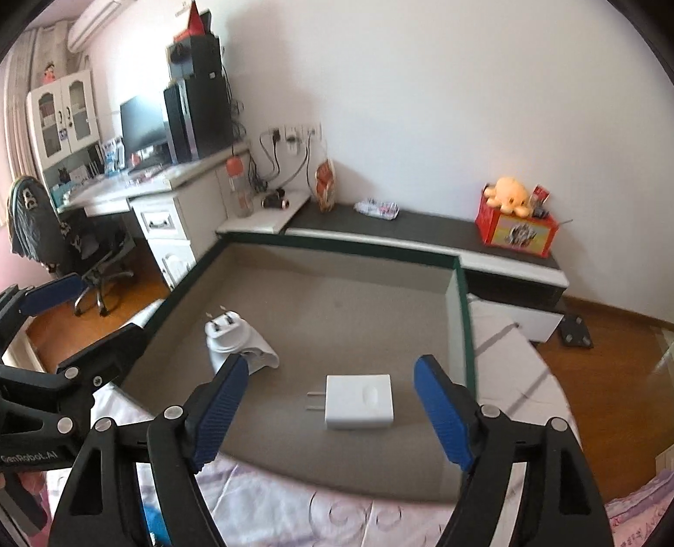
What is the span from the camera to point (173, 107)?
2.501 ft

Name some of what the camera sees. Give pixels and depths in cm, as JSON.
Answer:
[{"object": "square white charger block", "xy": [360, 401], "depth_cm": 17.7}, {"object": "shallow green-rimmed tray", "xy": [459, 305], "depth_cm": 22.7}]

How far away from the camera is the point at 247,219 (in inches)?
42.42

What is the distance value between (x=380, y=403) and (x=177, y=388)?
0.183 meters

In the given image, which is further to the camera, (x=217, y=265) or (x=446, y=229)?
(x=446, y=229)

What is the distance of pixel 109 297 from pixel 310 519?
2.020 meters

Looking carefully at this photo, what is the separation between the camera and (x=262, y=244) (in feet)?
1.035

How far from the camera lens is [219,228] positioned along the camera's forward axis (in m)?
1.061

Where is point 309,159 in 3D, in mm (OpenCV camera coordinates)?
(-125, -528, 1160)

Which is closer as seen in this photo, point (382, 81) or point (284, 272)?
point (284, 272)

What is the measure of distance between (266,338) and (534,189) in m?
1.267

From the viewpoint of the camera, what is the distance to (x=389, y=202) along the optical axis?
1.194m

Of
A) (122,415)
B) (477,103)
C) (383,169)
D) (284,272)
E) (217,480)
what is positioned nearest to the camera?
(217,480)

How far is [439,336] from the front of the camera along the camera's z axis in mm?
248

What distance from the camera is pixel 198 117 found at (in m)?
0.830

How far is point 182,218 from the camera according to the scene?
85.0 cm

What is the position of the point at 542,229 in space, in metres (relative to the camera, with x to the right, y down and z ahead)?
(0.823, -0.190, 0.831)

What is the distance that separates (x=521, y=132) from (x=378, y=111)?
62.0 cm
